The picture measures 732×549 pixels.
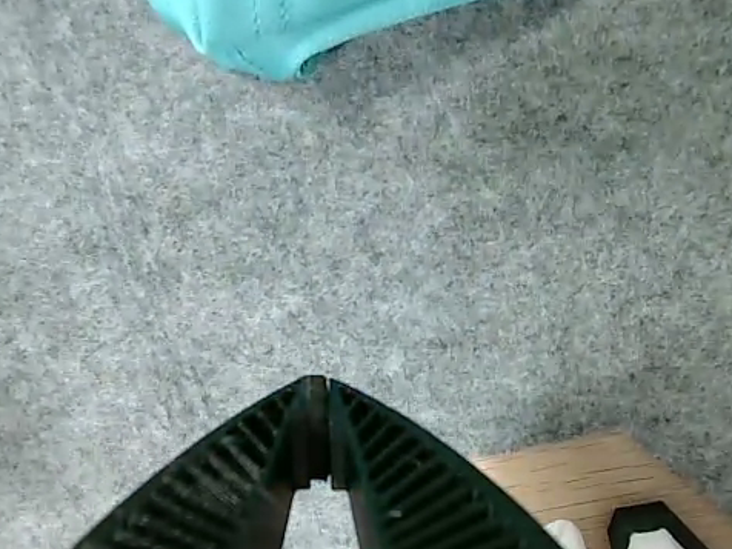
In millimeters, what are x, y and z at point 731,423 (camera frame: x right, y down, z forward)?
(96, 39, 185)

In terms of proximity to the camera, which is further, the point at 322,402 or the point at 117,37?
the point at 117,37

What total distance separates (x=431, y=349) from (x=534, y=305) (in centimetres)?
3.0

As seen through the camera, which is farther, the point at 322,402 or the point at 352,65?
the point at 352,65

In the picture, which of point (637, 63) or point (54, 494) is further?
point (54, 494)

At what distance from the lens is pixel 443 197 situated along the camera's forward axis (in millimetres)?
185

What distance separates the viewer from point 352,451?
0.359ft

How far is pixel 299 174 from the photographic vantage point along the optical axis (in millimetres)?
190

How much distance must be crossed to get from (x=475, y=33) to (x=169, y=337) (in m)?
0.119

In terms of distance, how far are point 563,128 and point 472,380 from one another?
7.0cm

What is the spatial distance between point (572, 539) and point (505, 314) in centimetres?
6.4

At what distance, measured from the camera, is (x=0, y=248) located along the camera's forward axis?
0.207 meters

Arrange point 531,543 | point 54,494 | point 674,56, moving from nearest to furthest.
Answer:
1. point 531,543
2. point 674,56
3. point 54,494

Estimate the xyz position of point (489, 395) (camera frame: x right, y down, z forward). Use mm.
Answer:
(34, 33, 191)

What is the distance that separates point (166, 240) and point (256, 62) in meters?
0.063

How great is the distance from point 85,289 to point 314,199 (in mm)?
75

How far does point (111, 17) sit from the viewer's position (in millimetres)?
189

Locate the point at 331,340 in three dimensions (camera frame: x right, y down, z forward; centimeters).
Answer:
(-1.0, 1.9, 19.5)

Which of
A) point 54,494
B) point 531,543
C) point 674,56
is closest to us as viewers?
point 531,543

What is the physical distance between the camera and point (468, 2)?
0.176 metres

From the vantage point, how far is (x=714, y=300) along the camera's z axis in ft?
0.591

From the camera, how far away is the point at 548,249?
0.602 feet

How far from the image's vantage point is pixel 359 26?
6.19 inches
